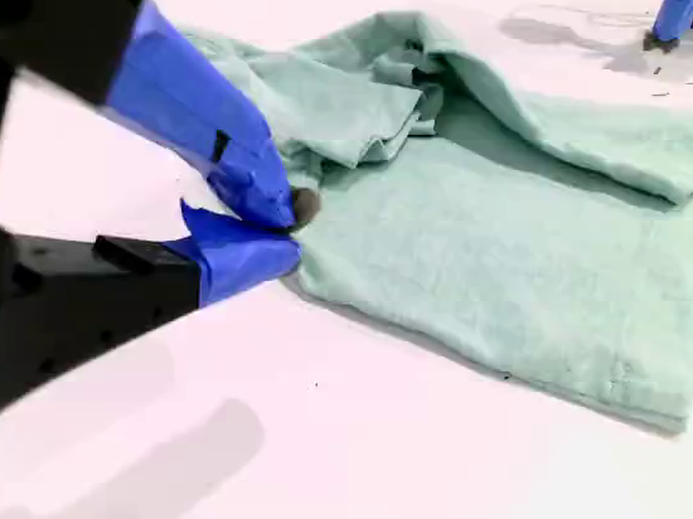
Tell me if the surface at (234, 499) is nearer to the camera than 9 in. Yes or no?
Yes
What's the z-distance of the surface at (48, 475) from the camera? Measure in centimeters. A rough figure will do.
12 cm
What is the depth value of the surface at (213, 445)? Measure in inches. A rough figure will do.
5 in
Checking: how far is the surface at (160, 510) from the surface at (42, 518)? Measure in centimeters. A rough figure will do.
2 cm
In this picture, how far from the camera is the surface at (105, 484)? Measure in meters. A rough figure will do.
0.12 m
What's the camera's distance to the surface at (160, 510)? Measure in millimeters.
115 mm
